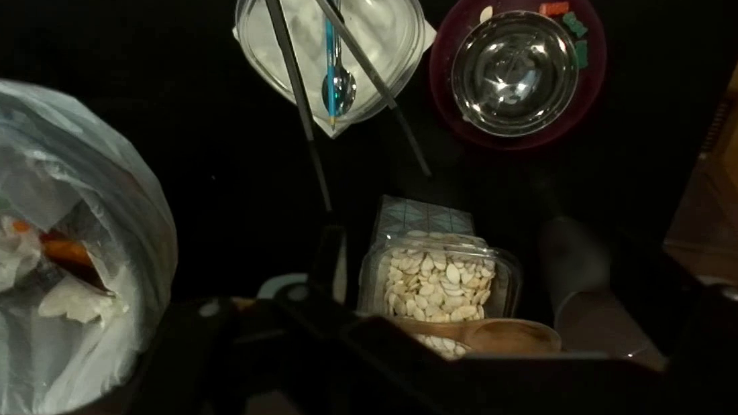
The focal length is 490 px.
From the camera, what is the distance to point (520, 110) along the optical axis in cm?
50.2

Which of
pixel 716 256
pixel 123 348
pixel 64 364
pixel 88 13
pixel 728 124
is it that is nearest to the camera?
pixel 123 348

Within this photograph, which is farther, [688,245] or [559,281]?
[688,245]

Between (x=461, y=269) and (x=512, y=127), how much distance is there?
0.513ft

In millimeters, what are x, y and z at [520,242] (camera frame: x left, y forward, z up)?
(-193, 621, -44)

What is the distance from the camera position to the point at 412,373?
0.08 meters

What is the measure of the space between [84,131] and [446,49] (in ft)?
1.16

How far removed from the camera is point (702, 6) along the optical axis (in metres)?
0.49

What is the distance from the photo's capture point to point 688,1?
0.49m

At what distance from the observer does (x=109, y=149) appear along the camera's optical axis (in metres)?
0.40

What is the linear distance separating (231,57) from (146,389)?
0.53 metres

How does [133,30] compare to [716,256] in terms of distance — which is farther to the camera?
[716,256]

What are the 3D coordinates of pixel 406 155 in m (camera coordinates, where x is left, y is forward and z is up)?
(-0.045, 0.591, 0.063)

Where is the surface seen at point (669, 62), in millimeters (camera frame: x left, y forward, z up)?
(-322, 515, 156)

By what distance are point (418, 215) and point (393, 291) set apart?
0.11 m

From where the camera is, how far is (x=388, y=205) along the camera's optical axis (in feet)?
1.91

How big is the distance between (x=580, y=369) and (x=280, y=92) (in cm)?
50.3

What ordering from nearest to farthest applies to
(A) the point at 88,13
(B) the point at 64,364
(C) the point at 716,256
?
(B) the point at 64,364, (A) the point at 88,13, (C) the point at 716,256

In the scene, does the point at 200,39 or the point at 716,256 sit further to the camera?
the point at 716,256

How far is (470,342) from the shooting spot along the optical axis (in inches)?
17.43

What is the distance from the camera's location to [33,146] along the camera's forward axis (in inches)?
13.78

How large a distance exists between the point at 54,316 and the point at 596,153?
59.7 centimetres

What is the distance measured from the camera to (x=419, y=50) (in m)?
0.51
